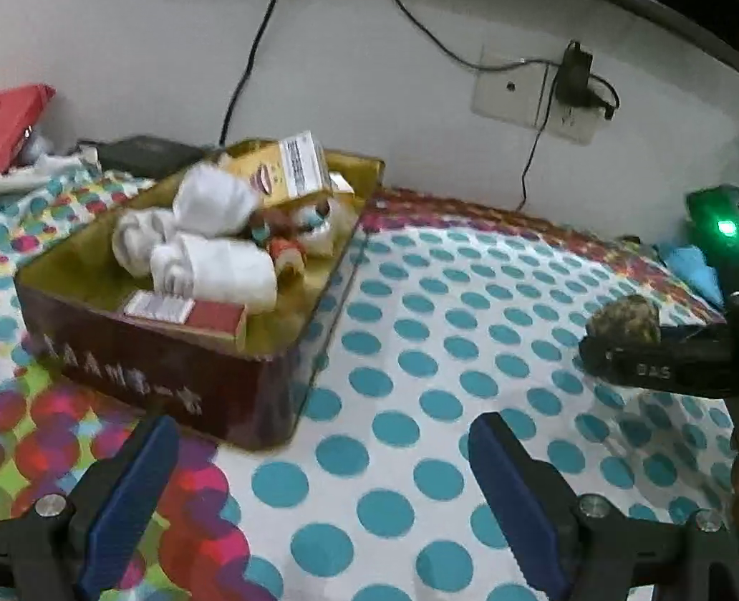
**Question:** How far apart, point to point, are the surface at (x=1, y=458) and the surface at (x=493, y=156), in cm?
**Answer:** Looks like 57.7 cm.

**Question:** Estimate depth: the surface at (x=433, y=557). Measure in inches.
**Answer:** Close to 6.2 in.

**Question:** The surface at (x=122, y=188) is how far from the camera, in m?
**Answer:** The camera is 0.398 m from the surface at (x=122, y=188).

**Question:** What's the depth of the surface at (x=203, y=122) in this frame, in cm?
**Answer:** Roughly 52.2 cm from the viewpoint.

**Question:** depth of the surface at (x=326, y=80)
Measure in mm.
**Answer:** The surface at (x=326, y=80) sits about 494 mm away.

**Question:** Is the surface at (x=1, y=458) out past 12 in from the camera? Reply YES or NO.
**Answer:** NO.

